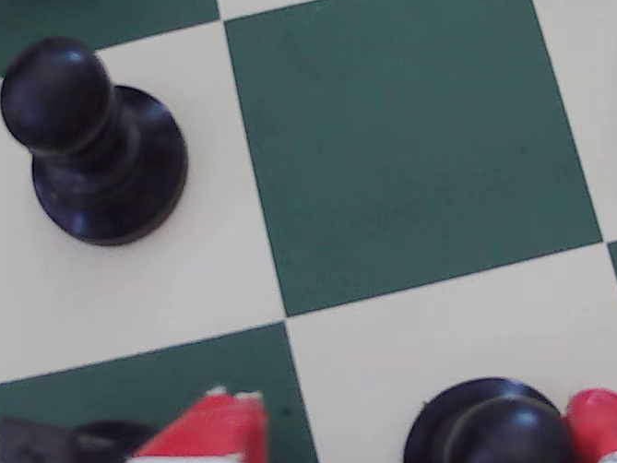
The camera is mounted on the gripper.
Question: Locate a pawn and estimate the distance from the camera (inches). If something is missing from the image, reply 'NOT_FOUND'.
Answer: (492, 457), 4.0 inches

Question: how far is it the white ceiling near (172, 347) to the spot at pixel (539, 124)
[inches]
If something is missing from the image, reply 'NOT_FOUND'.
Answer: NOT_FOUND

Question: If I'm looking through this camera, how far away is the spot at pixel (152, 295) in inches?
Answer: That's 5.1 inches.

